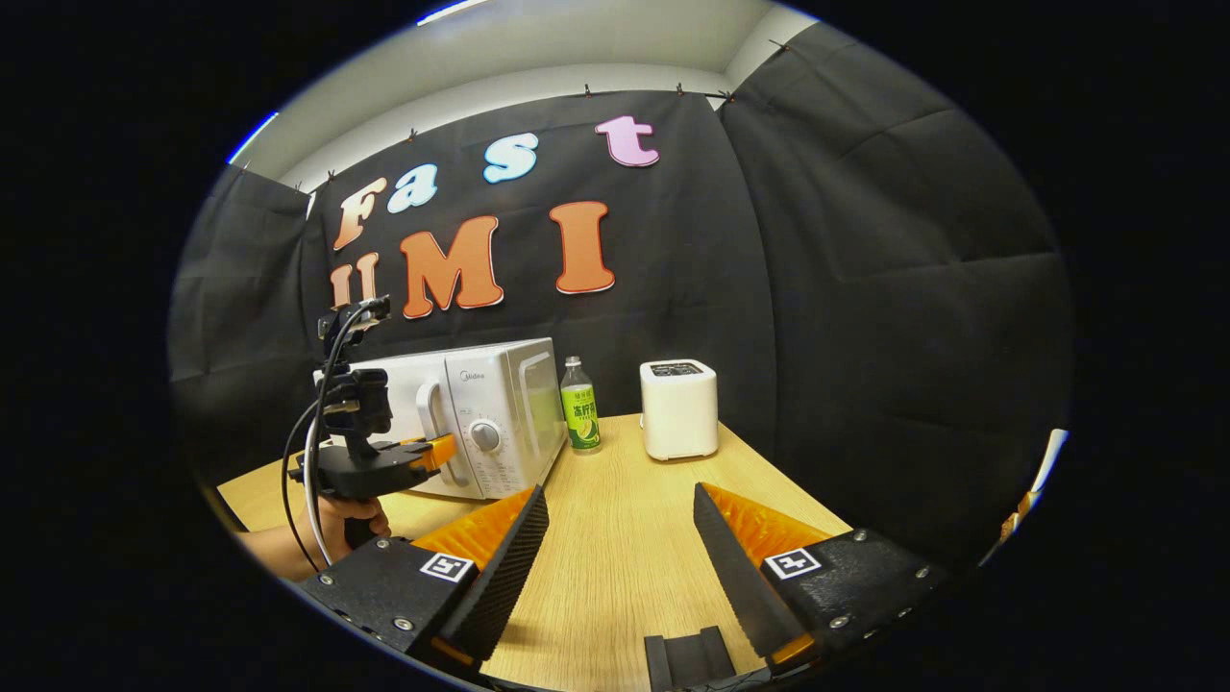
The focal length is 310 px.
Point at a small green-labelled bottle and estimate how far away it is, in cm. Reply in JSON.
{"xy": [574, 387], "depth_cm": 57.7}
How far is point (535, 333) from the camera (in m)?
0.81
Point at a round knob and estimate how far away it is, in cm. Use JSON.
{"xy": [484, 433], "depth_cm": 35.2}
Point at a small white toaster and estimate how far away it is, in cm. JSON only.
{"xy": [676, 381], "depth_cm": 46.1}
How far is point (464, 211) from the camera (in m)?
0.76
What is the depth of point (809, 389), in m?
0.70
